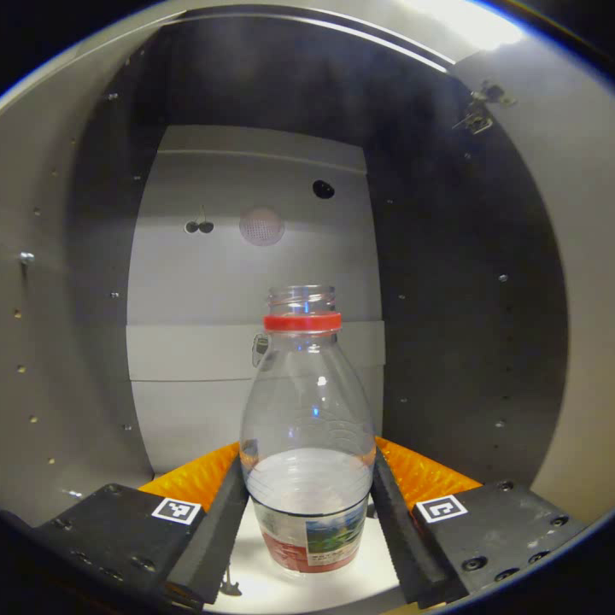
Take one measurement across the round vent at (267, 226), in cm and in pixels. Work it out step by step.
Actual span ≈ 6.2 cm
Edge pixels: (238, 226), (284, 226)
Span in the image = 284 − 238 = 46 px
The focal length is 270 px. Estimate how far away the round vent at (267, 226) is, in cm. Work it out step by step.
Depth = focal length × actual span ÷ span in the image = 270 × 6.2 ÷ 46 = 36.4 cm
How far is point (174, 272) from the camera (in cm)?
31.1
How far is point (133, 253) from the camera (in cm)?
29.6
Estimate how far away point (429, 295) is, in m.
0.30
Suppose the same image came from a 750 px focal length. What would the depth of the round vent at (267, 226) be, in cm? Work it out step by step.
Depth = focal length × actual span ÷ span in the image = 750 × 6.2 ÷ 46 = 101.1 cm
